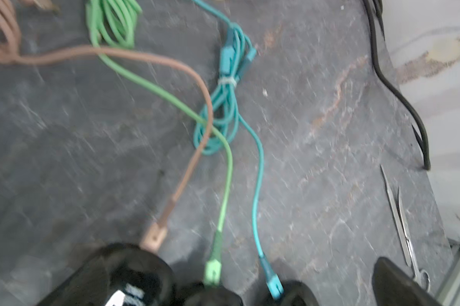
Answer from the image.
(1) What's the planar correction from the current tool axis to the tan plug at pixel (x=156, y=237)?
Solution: Left 0.052 m, down 0.038 m.
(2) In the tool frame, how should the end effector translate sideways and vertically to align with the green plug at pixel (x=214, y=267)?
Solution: Left 0.019 m, down 0.070 m.
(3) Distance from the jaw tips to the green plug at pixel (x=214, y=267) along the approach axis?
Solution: 0.052 m.
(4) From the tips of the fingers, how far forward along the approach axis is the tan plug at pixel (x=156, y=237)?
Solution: 0.048 m.
